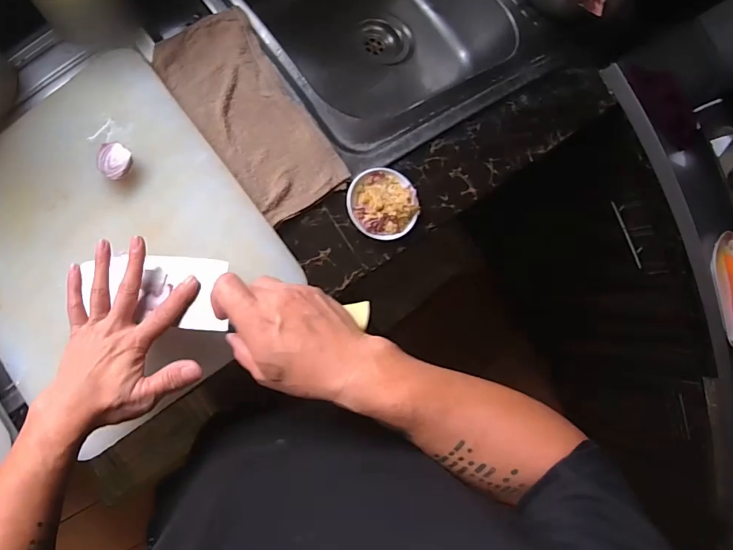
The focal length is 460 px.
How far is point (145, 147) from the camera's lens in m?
0.45

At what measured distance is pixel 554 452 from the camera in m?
0.31

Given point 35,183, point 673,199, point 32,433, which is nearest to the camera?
point 32,433

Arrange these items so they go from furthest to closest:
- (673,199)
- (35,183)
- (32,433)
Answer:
(673,199), (35,183), (32,433)

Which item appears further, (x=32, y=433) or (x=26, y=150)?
(x=26, y=150)

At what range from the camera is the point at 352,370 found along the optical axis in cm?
32.9

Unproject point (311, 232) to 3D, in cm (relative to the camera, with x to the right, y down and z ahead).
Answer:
(-6.3, -4.9, 52.1)

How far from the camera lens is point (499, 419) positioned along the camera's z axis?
1.076ft

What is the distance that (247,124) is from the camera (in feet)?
1.65

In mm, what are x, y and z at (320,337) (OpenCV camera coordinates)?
(-34, 46, 333)

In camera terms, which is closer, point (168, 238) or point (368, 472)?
point (368, 472)

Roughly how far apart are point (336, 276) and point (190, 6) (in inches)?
15.94

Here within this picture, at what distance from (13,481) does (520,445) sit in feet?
1.32

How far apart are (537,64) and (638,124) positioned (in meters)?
0.21

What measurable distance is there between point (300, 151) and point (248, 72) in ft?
0.39

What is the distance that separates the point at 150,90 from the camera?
45.7 cm

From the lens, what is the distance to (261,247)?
466mm

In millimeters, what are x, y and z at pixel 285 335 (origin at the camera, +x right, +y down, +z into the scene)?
(-59, 44, 326)

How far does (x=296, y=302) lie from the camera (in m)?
0.34

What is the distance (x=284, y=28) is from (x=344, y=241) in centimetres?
41.0

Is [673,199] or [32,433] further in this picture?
[673,199]

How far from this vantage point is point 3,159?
1.348ft

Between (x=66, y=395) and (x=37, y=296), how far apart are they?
0.18 metres
